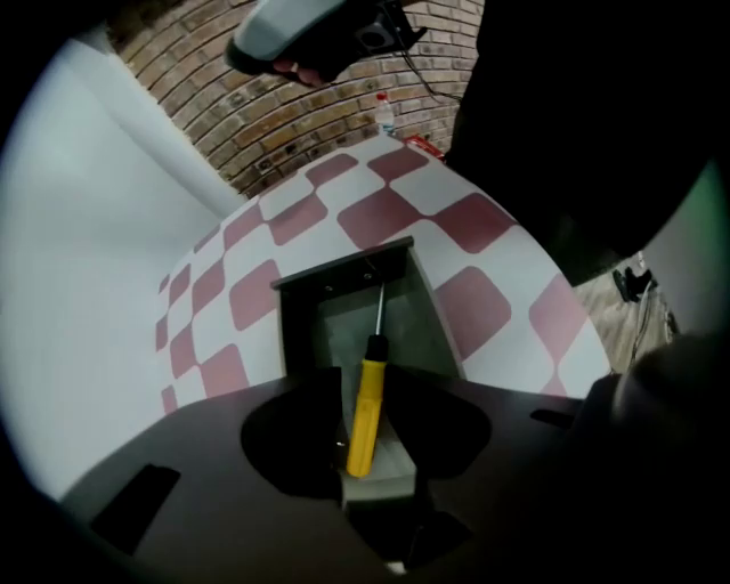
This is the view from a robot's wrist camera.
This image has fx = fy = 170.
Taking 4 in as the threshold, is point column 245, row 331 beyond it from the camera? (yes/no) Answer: Yes.
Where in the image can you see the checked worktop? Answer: column 388, row 217
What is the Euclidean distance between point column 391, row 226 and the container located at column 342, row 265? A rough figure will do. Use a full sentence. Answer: Point column 391, row 226 and the container located at column 342, row 265 sit about 4 in from each other.
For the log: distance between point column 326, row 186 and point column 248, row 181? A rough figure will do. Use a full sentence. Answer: A straight line from point column 326, row 186 to point column 248, row 181 would be 19 in long.
